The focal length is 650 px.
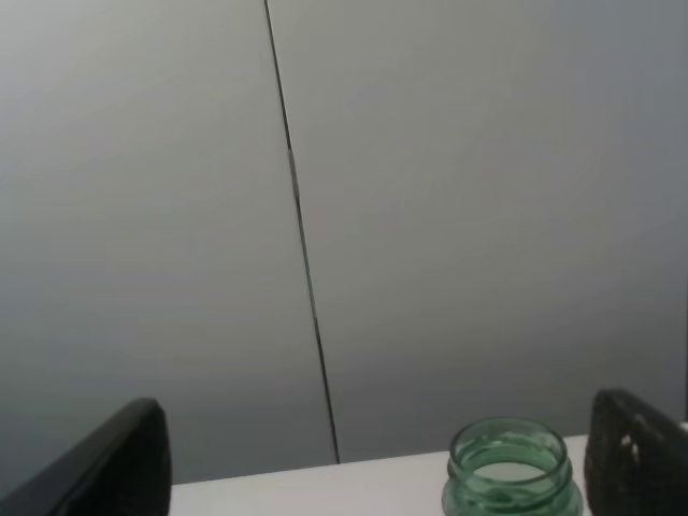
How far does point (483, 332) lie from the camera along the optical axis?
691mm

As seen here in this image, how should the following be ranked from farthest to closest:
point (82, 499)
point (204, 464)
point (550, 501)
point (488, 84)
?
point (204, 464) > point (488, 84) > point (550, 501) > point (82, 499)

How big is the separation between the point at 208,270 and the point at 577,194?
37.6 centimetres

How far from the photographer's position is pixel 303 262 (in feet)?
2.19

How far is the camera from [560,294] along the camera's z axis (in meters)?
0.68

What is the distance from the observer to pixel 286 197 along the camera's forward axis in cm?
64.4

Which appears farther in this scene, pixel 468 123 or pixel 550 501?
pixel 468 123

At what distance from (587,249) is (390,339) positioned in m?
0.22

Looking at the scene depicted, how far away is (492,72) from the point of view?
1.990 ft

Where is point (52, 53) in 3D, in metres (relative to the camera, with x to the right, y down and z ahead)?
(-0.263, -0.183, 0.600)

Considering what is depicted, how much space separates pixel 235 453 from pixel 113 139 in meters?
0.36

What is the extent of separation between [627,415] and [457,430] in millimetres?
657

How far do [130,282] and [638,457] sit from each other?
0.63m

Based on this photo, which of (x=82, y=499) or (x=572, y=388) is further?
(x=572, y=388)

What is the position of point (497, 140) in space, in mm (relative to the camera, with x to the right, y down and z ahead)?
(148, -109, 628)

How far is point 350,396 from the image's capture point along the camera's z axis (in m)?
0.71

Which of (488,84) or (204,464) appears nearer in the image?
(488,84)

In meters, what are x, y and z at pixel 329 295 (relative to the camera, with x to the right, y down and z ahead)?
(-0.013, 0.042, 0.677)

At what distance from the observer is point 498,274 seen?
0.67m

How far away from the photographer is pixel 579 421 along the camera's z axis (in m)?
0.72

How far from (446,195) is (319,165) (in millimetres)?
128

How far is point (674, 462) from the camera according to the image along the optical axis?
8.4 centimetres

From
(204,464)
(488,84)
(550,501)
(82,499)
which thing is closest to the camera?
(82,499)
